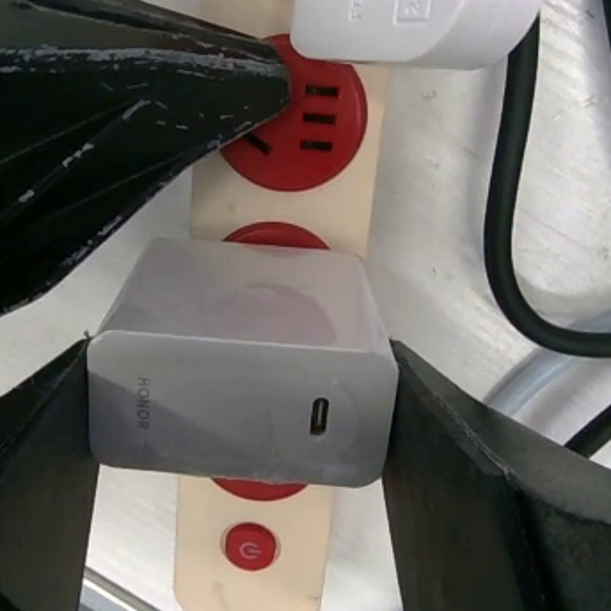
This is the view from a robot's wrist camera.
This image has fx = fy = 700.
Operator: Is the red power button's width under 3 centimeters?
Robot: Yes
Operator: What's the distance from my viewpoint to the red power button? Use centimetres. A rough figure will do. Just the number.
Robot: 20
